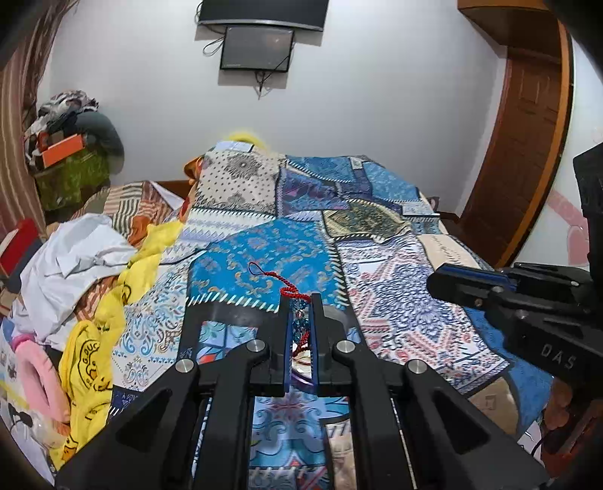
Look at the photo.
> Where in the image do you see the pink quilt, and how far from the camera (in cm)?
I can't see the pink quilt here.
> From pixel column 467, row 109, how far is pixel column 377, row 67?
93.0 centimeters
